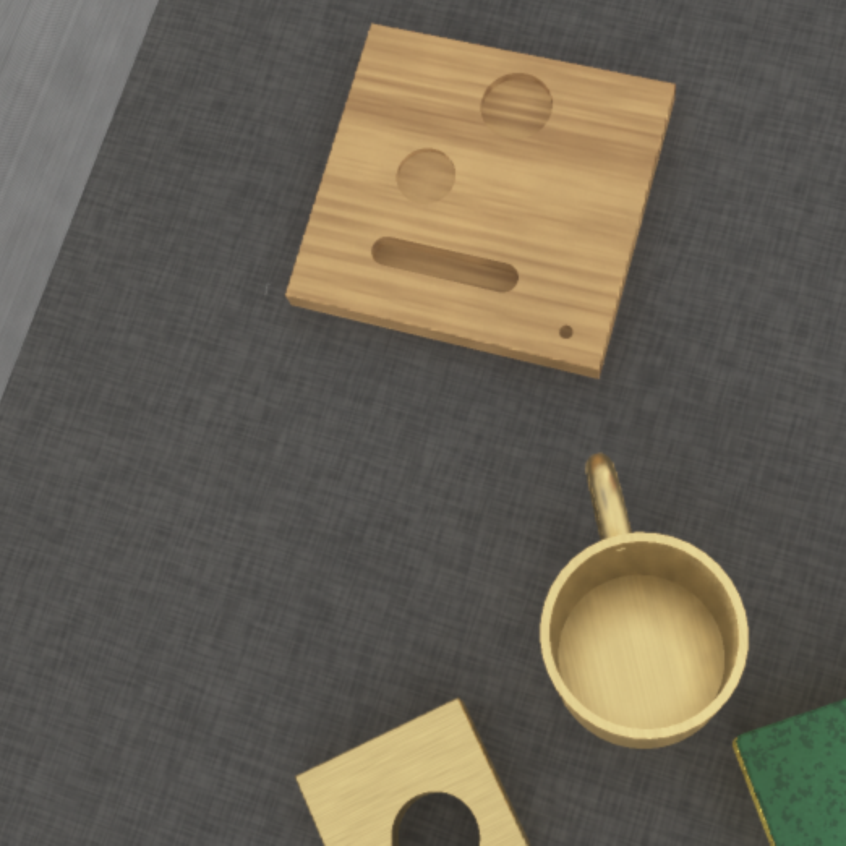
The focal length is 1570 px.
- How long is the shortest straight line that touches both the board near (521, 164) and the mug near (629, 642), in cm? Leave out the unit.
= 5
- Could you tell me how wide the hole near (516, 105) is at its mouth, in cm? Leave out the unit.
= 3
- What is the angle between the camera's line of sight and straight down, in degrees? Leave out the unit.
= 16
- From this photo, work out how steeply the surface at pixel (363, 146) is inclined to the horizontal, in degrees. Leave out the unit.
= 0
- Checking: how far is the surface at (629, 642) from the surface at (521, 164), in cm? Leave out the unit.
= 20
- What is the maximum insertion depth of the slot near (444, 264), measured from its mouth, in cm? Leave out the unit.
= 1
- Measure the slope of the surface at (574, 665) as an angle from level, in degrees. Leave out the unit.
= 0
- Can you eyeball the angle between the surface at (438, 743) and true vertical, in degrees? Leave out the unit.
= 90
